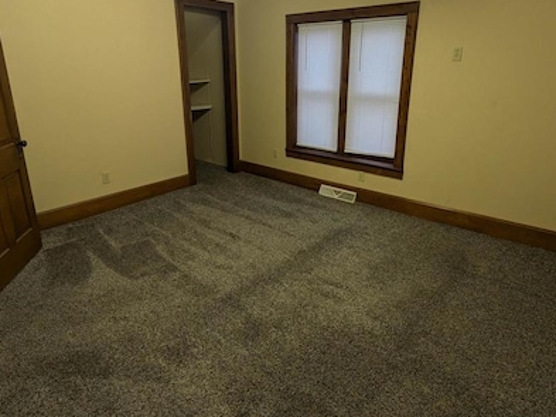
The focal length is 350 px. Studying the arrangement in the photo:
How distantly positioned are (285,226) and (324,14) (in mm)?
2160

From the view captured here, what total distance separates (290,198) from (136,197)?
166cm

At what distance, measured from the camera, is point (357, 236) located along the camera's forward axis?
118 inches

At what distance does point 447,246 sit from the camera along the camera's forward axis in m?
2.82

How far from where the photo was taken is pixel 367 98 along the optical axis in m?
3.40

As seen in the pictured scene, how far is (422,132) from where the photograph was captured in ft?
10.1

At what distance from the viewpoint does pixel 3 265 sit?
2.37 metres

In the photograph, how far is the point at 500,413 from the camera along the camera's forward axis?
5.02 feet

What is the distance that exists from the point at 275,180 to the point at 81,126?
7.21 ft

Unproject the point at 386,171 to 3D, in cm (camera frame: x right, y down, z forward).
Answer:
(109, -39, 342)

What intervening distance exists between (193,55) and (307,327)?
4.13 m

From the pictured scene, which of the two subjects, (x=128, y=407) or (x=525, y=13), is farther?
(x=525, y=13)

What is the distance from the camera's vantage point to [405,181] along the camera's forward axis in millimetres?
3346

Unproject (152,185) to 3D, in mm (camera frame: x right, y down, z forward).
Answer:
(-1394, -281, 3880)

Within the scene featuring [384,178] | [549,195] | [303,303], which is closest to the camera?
[303,303]

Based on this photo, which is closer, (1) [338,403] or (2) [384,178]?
(1) [338,403]

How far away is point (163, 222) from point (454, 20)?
10.1 ft

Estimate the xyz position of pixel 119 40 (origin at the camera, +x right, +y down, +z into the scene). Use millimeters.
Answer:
(-1514, -1630, 3198)

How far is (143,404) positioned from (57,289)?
1.21 m

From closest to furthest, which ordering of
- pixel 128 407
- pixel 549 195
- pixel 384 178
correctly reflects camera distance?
pixel 128 407, pixel 549 195, pixel 384 178

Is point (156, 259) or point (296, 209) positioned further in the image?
point (296, 209)

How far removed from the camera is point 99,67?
3145 millimetres

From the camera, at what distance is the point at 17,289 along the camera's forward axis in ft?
7.82
